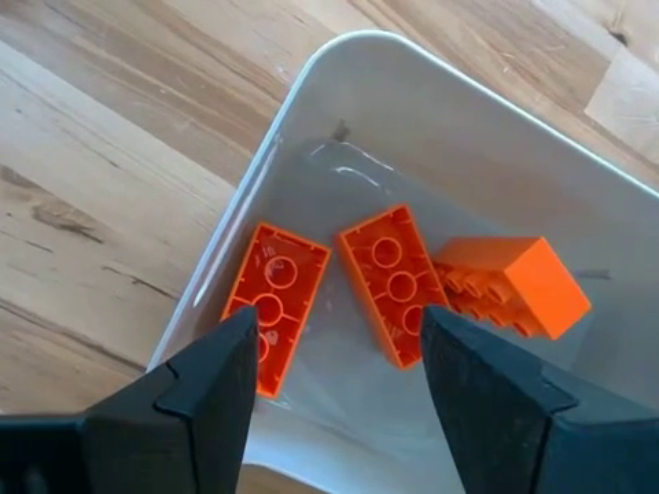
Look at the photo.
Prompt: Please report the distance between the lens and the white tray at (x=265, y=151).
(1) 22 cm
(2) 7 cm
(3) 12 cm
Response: (3) 12 cm

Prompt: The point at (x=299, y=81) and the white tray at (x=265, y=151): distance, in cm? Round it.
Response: 2 cm

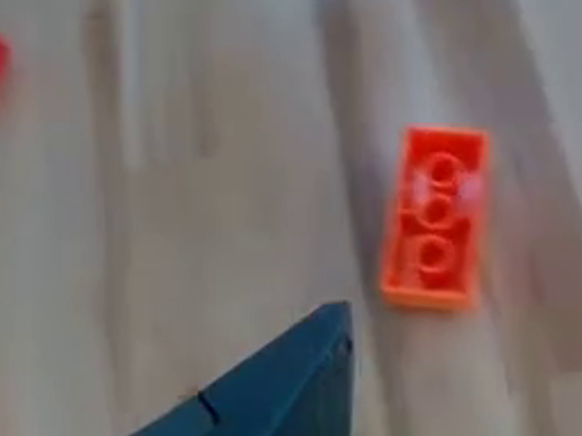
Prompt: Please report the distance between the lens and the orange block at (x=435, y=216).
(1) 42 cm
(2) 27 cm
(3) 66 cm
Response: (2) 27 cm

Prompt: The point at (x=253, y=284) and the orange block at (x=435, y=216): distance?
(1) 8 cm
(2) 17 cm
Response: (1) 8 cm

